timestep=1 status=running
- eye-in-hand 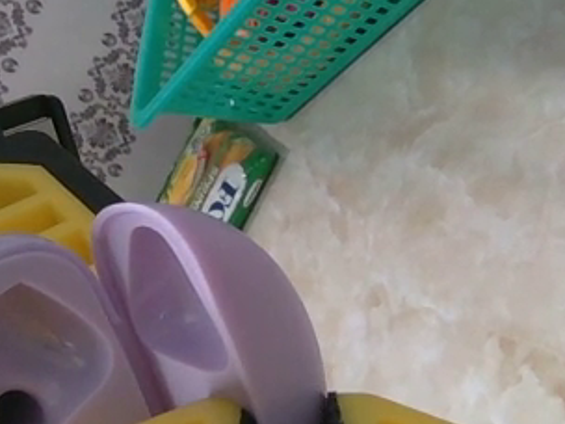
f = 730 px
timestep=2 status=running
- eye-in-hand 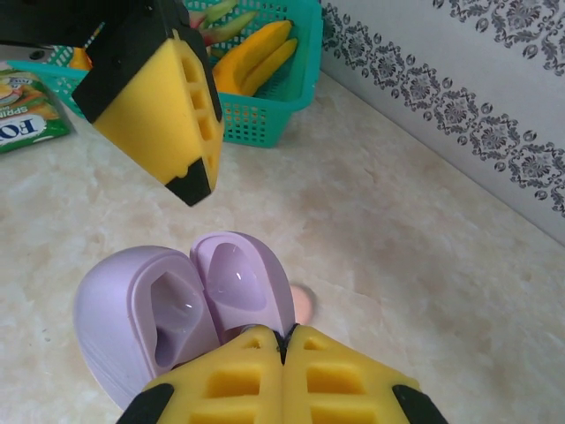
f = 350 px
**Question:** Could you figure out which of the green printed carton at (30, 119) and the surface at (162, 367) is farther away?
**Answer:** the green printed carton at (30, 119)

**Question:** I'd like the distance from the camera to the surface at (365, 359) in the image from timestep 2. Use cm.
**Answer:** 7.2 cm

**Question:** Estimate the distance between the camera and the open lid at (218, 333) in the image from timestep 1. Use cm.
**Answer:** 8.6 cm

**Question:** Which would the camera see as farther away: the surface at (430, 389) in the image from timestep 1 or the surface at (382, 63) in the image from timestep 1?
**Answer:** the surface at (382, 63) in the image from timestep 1

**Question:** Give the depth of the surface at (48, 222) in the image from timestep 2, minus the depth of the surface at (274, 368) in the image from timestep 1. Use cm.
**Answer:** 30.5 cm

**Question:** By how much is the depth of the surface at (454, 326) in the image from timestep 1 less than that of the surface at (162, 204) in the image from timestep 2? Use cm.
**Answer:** 8.0 cm

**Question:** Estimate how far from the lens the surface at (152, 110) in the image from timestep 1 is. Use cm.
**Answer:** 47.9 cm

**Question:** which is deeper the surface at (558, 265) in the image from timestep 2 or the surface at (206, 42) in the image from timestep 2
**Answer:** the surface at (206, 42) in the image from timestep 2

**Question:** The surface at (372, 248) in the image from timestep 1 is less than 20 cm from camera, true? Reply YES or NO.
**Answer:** NO

